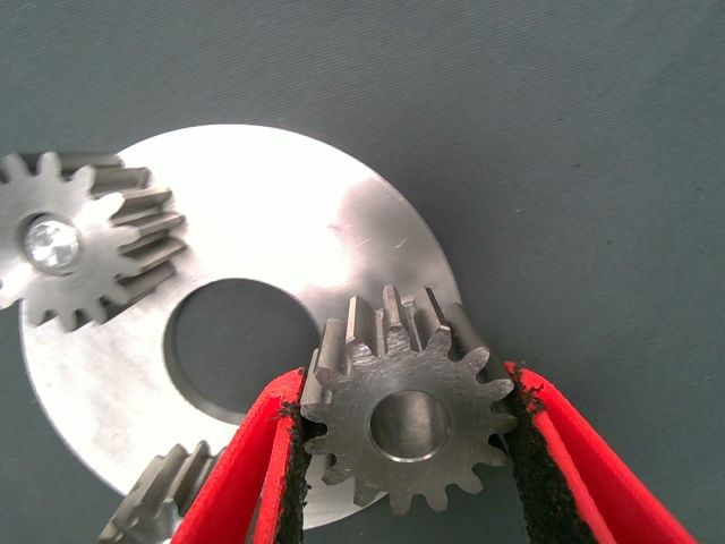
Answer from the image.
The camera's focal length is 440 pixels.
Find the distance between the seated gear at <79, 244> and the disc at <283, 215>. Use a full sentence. The distance separating the seated gear at <79, 244> and the disc at <283, 215> is roughly 5.0 cm.
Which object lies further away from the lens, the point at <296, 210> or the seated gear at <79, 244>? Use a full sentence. Comparing how far the point at <296, 210> and the seated gear at <79, 244> are from the camera, the farther is the point at <296, 210>.
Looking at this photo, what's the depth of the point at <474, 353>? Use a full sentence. From where the picture was taken, the point at <474, 353> is about 7.9 cm away.
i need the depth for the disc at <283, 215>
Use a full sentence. The z-distance from the camera to the disc at <283, 215> is 12.3 cm.
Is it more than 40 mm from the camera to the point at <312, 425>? yes
